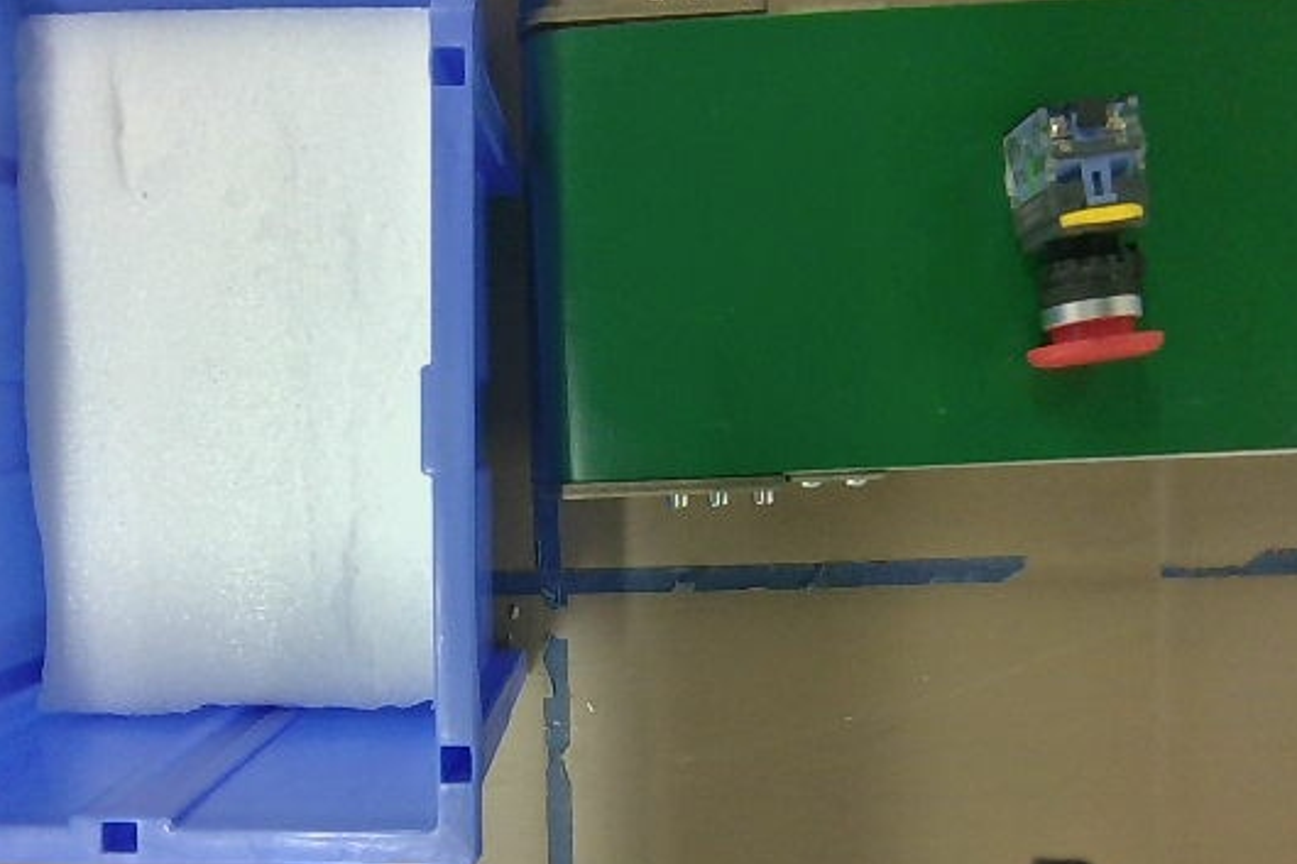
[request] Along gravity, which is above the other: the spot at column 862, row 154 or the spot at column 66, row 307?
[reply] The one that's higher is the spot at column 862, row 154.
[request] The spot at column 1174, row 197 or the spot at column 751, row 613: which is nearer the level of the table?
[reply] Of the spot at column 1174, row 197 and the spot at column 751, row 613, the spot at column 751, row 613 is lower.
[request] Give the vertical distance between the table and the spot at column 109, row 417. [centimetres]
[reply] Measured up from the table, the spot at column 109, row 417 is at 2.3 cm.
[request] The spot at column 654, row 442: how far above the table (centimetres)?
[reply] Relative to the table, the height of the spot at column 654, row 442 is 6.8 cm.
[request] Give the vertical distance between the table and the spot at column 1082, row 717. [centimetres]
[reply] Measured up from the table, the spot at column 1082, row 717 is at 0.0 cm.
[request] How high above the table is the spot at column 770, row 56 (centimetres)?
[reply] Measured up from the table, the spot at column 770, row 56 is at 6.8 cm.
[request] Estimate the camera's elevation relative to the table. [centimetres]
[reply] The camera is 43.7 cm above the table.
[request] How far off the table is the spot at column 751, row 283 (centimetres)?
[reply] The spot at column 751, row 283 is 6.8 cm above the table.
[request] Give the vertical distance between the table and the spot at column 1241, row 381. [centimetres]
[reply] Measured up from the table, the spot at column 1241, row 381 is at 7.2 cm.
